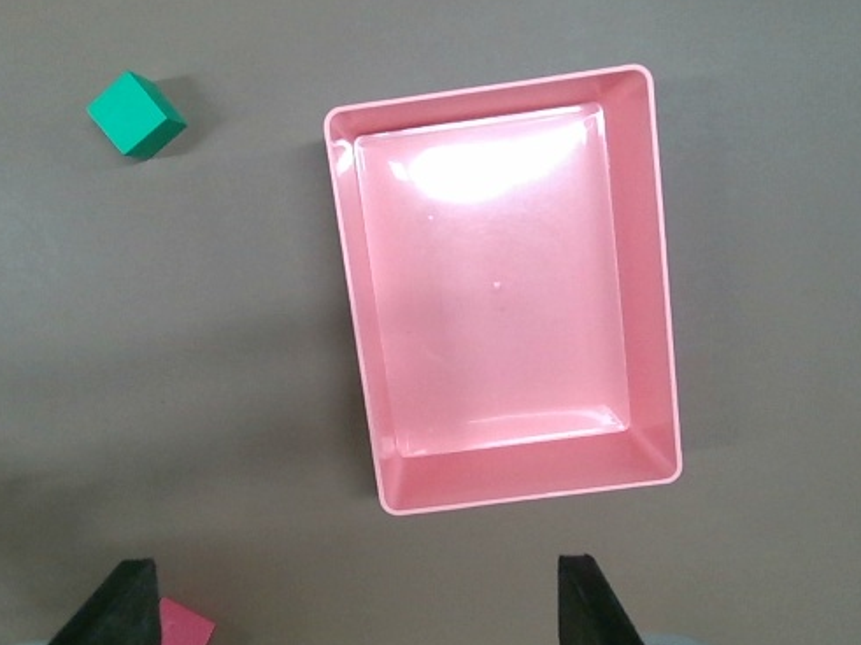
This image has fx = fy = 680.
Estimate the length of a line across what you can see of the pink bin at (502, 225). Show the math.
Real size: about 32.4 cm
Opposite edges: (486, 87), (537, 496)
Size in the image = sqrt((537 - 486)^2 + (496 - 87)^2) = 412 px
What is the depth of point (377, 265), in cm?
61.2
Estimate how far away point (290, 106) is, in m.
0.591
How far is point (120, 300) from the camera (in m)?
0.625
